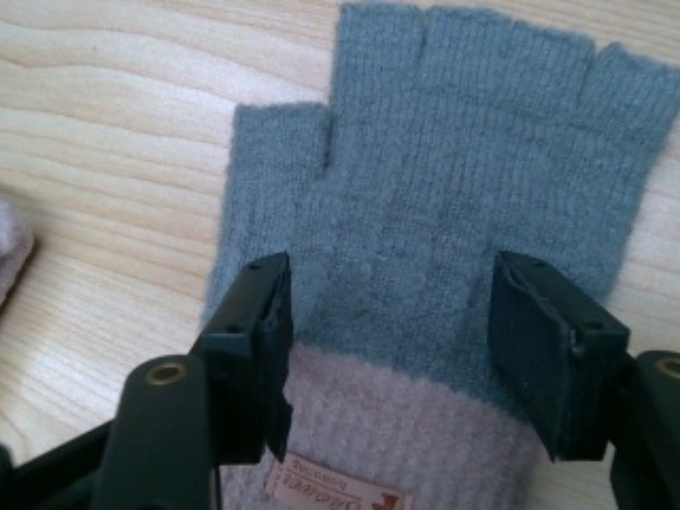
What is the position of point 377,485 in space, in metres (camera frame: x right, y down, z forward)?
(0.009, 0.056, 0.112)

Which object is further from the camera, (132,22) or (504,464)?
(132,22)

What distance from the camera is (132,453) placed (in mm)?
51

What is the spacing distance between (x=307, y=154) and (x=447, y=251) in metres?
0.048

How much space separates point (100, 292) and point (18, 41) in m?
0.097

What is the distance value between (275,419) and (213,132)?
0.312 ft

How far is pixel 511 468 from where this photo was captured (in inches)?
4.26

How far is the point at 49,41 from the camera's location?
0.158 metres

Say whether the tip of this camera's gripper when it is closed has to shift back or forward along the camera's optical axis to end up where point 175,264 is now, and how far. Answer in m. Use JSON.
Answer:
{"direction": "forward", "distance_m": 0.021}

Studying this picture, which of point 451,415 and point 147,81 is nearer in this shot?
point 451,415

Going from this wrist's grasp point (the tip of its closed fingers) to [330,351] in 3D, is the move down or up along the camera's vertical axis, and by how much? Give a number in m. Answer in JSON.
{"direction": "down", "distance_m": 0.019}

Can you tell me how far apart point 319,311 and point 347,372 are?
0.057 ft

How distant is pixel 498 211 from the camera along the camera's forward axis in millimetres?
121

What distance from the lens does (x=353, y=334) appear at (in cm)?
12.1

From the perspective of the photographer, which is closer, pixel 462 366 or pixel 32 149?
pixel 462 366

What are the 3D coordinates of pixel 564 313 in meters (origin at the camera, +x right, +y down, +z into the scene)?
(0.034, 0.009, 0.070)

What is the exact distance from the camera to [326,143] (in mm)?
132

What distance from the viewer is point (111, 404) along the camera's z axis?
127 millimetres

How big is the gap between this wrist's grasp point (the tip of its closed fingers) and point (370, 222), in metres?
0.020

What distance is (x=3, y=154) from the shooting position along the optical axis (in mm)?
151

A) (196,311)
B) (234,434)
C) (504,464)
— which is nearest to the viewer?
(234,434)

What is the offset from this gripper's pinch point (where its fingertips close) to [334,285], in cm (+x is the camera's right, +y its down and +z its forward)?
(-1.3, 0.2, 1.1)

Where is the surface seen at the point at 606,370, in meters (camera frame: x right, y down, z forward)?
(0.039, 0.017, 0.066)

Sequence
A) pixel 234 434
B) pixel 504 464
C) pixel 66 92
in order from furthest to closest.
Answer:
pixel 66 92 > pixel 504 464 > pixel 234 434

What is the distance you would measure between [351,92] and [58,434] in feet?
0.414

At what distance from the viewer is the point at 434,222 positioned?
12.3cm
